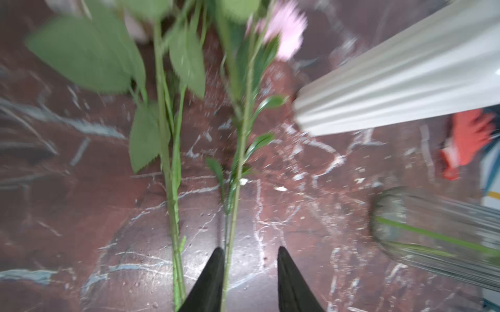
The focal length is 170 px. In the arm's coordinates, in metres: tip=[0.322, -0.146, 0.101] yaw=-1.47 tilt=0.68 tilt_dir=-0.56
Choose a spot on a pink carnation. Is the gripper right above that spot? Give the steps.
Pink carnation: at (287, 26)
Spot straight below the gripper: (211, 214)
Error right in the image ≈ 0.049 m
Error up in the image ≈ 0.153 m
Image right, in the arm's axes = (cos(yaw), sin(yaw)) = (cos(-1.47), sin(-1.47)) = (0.101, -0.995)
Image up, in the arm's axes = (-sin(yaw), cos(yaw)) = (0.995, 0.101)
Move = error right · image right + error up · image up = 0.049 · (0.101, -0.995) + 0.153 · (0.995, 0.101) = (0.157, -0.033) m
New position = tip + move = (0.322, -0.146) + (0.157, -0.033) = (0.479, -0.179) m
Length of the move = √(0.157² + (-0.033)²) = 0.160 m
Lined up (within 0.02 m)? 0.160 ≥ 0.02, so no
